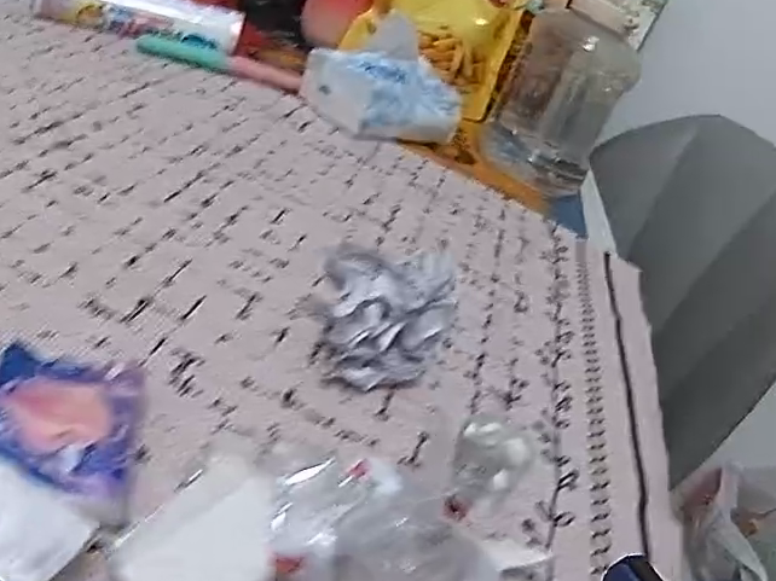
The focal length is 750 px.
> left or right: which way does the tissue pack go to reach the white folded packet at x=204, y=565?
Left
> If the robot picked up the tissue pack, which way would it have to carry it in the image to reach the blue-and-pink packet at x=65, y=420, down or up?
Down
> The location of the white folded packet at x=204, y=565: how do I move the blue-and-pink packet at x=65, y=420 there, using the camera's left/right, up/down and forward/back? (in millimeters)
53 millimetres to the right / 34 millimetres down / 49 millimetres back
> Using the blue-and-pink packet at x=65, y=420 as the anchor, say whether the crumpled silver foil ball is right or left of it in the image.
Right
